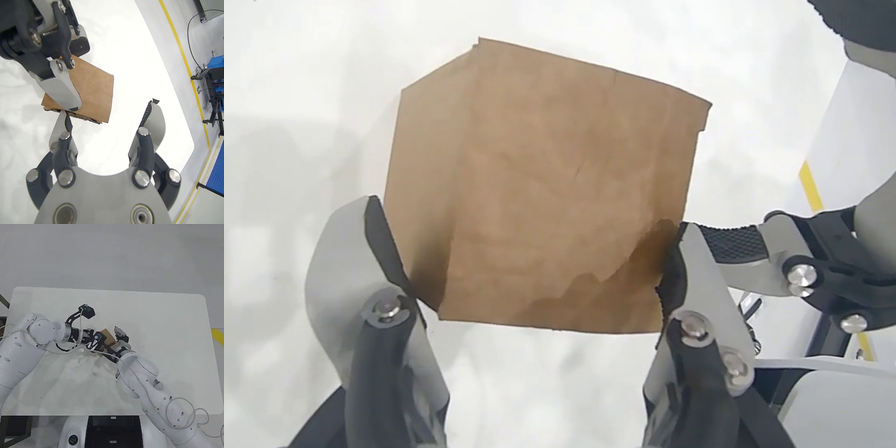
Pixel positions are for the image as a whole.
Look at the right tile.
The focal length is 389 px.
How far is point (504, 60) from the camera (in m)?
0.102
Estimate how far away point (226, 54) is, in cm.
13.3
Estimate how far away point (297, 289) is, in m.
0.155
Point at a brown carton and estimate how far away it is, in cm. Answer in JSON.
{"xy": [548, 158], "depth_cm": 10.9}
